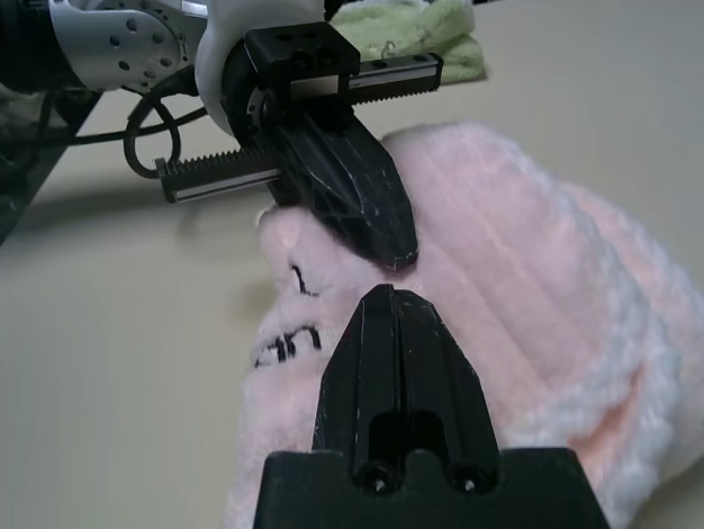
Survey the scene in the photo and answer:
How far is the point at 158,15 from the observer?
0.218 meters

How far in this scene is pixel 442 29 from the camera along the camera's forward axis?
1.298 feet

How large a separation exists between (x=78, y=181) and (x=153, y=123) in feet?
0.336

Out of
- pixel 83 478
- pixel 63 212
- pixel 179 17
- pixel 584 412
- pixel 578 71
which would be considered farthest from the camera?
pixel 578 71

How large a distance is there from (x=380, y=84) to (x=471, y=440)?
159 millimetres

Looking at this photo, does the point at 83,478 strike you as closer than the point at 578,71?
Yes

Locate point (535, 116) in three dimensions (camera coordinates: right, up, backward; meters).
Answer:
(0.143, 0.115, -0.347)

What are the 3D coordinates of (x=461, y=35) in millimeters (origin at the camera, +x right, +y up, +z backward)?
(101, 210, -406)

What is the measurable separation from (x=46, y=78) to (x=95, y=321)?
136 mm

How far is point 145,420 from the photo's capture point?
16.5cm

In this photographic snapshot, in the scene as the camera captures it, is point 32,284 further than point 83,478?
Yes

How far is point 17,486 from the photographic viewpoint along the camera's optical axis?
14.8 centimetres

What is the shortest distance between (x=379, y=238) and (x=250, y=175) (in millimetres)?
66

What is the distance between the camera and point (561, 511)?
5.7 cm

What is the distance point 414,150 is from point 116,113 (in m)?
0.360

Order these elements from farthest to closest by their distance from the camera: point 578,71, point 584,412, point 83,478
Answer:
1. point 578,71
2. point 83,478
3. point 584,412

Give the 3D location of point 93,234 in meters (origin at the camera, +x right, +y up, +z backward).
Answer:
(-0.155, 0.018, -0.262)

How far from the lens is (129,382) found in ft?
0.586

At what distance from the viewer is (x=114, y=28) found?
0.219 m

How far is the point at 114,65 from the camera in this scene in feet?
0.759

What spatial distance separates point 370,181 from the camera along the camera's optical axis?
0.512 feet

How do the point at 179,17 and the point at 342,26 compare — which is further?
the point at 342,26
